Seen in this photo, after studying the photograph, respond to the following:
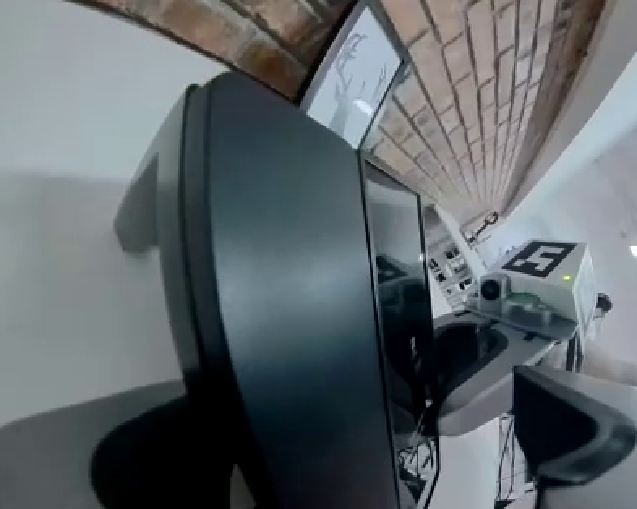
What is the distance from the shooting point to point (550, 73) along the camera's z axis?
0.39m

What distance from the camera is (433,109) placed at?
457mm

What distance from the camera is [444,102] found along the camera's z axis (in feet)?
1.46

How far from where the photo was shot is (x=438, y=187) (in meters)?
0.95

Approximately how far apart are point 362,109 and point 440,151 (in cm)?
47.3

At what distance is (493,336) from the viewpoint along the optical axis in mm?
140

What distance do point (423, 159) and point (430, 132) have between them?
13.7cm

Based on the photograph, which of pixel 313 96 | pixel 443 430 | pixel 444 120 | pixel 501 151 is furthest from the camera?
pixel 501 151

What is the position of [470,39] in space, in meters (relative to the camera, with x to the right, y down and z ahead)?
(0.243, -0.388, 0.288)

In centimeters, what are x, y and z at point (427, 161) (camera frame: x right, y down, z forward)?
(33.1, -29.9, 68.3)

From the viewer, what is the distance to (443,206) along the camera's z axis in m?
1.30

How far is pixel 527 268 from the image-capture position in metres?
0.15

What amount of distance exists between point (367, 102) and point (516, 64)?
1.431 ft

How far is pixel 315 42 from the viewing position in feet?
0.84

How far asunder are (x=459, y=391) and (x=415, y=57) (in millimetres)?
461

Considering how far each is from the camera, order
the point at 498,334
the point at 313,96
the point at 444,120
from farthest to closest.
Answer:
the point at 444,120 > the point at 313,96 > the point at 498,334

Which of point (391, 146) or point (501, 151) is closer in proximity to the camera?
point (391, 146)

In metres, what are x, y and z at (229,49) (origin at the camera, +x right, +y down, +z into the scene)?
(-0.114, -0.230, 0.234)

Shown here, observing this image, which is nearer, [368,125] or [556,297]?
[556,297]

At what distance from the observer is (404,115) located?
45.3cm

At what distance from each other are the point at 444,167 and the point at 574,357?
0.84m

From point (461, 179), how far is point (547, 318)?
1064mm
